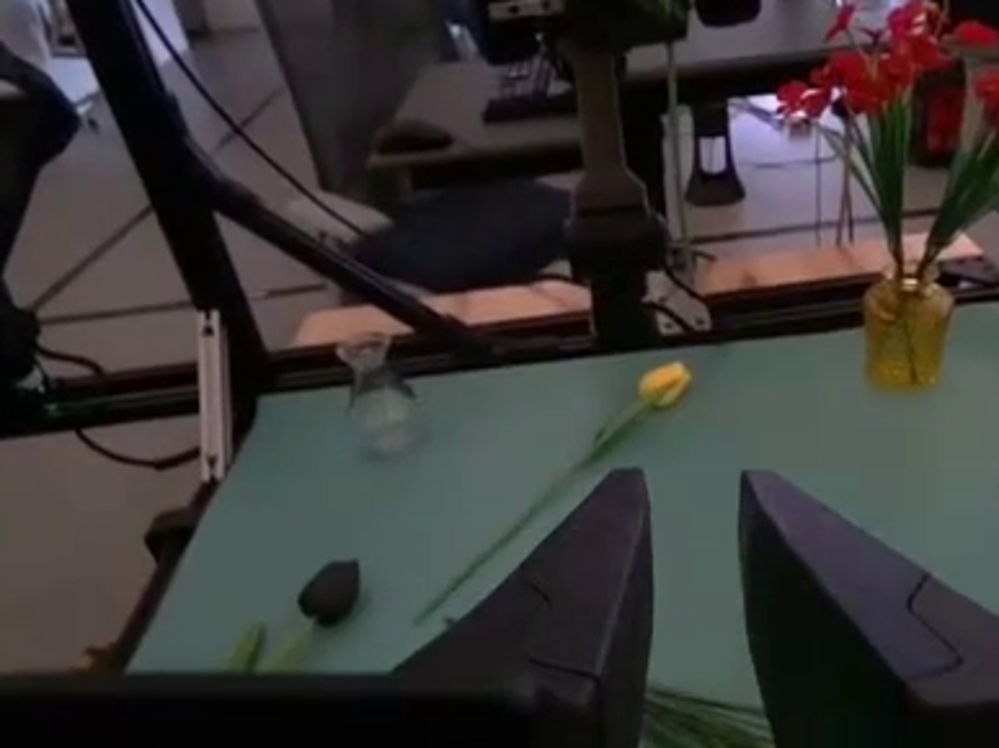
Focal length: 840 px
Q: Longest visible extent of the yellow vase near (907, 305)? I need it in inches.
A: 3.7 in
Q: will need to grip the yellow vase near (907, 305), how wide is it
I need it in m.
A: 0.064 m
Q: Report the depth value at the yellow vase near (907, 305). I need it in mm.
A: 692 mm
